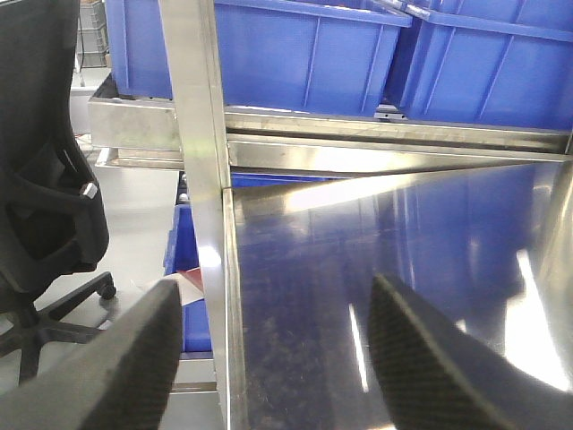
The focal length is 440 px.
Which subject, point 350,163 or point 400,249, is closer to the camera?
point 400,249

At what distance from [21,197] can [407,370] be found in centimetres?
100.4

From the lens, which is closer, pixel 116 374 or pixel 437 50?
pixel 116 374

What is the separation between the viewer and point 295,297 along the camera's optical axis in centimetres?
45.0

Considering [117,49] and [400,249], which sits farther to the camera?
[117,49]

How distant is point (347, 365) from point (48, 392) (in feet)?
1.136

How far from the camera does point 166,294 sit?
104 millimetres

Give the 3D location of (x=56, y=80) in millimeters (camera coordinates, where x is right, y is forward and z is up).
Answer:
(-517, 1030, 259)

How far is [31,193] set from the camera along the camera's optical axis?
0.942m

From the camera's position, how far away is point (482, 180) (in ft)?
2.190

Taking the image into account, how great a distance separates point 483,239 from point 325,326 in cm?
24.4

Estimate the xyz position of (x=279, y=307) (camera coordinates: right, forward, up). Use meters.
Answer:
(0.000, 0.439, -0.115)

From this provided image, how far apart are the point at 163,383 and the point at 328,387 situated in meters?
0.293

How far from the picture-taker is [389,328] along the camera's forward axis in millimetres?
103

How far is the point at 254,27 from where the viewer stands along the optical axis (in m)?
0.680

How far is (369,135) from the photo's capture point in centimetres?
70.4

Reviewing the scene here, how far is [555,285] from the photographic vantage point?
0.464 m
